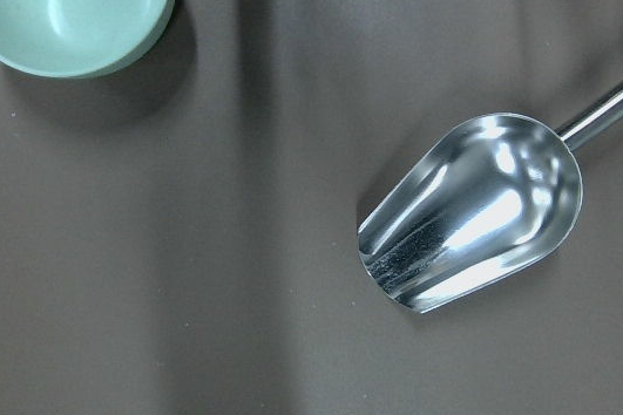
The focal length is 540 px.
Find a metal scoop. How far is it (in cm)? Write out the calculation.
Location: (488, 203)
Endpoints: (507, 114), (567, 234)
Size in pixels = sqrt((567 - 507)^2 + (234 - 114)^2) = 134 px
Actual size ≈ 8.4 cm
Distance = focal length * actual size / size in pixels = 540 * 8.4 / 134 = 33.9 cm
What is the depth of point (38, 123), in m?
0.379
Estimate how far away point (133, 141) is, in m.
0.378
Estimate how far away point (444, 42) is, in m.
0.381
